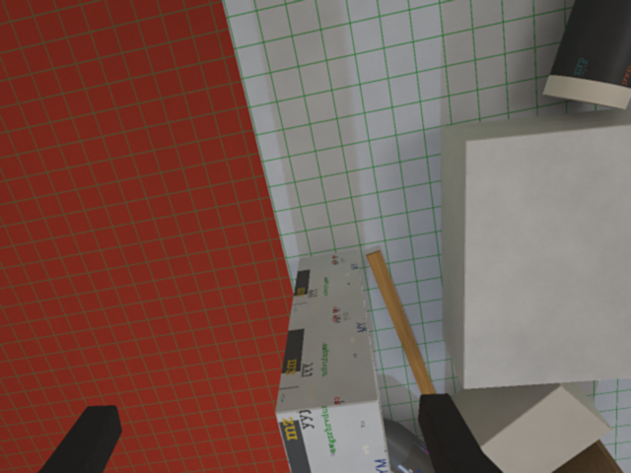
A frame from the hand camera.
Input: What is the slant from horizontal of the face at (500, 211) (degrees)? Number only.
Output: 0
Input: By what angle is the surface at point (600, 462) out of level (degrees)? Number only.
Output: 89
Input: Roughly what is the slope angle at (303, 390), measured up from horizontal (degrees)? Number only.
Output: 90
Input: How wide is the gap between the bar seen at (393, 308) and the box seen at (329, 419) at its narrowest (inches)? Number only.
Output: 0.3
